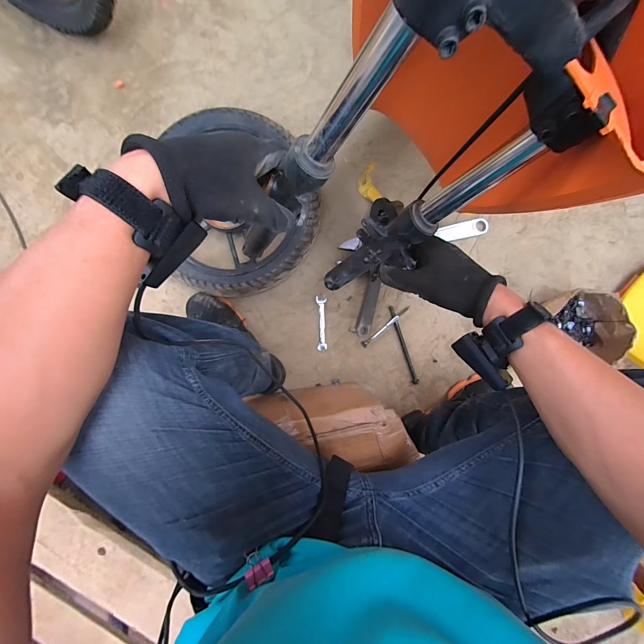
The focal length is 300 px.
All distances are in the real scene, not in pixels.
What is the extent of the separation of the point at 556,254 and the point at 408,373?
453 mm

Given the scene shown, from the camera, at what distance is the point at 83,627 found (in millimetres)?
593

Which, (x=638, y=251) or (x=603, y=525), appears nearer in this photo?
(x=603, y=525)

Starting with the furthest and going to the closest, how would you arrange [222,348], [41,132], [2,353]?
[41,132]
[222,348]
[2,353]

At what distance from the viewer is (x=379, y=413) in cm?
49.2

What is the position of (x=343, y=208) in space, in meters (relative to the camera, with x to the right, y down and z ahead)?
(0.051, -0.266, 0.699)

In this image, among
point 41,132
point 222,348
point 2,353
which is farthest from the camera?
point 41,132

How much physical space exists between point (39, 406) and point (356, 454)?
0.42m

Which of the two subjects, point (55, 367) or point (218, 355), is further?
point (218, 355)

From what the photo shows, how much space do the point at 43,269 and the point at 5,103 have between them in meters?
0.88

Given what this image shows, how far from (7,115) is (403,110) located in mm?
871

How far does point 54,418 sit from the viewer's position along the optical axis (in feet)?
0.56

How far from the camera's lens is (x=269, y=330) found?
0.69 metres

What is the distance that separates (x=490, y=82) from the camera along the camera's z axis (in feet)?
1.19

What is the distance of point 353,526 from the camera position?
324 mm

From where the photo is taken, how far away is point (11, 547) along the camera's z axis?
15.2cm

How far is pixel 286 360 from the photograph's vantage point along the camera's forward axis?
693 mm

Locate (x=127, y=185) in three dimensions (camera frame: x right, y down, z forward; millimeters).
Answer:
(-122, -85, 187)

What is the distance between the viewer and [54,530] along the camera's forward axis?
1.872 ft

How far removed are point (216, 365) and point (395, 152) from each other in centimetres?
61.0

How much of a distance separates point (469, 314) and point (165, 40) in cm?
88.8

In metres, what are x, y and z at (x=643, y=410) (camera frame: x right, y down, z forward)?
(0.245, 0.068, 0.227)

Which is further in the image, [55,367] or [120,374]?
[120,374]
